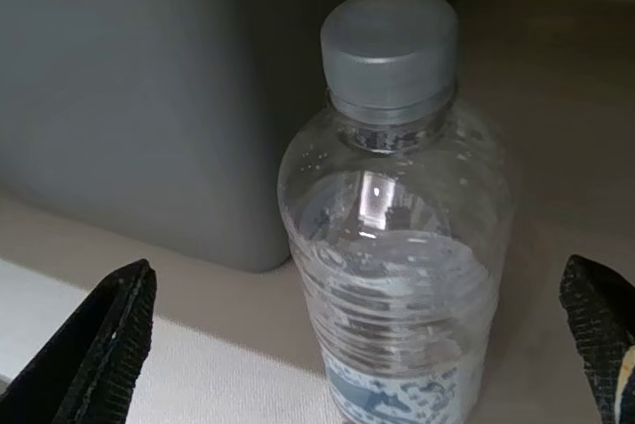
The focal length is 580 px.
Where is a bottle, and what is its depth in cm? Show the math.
Position in the image: (394, 191)
Endpoints: (291, 248), (510, 189)
Size in pixels = sqrt((510 - 291)^2 + (248 - 189)^2) = 227 px
Actual size ≈ 6.8 cm
Distance = focal length * actual size / size in pixels = 580 * 6.8 / 227 = 17.4 cm
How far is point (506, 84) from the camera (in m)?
0.42
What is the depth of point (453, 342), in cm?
20.0
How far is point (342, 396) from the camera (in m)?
0.24
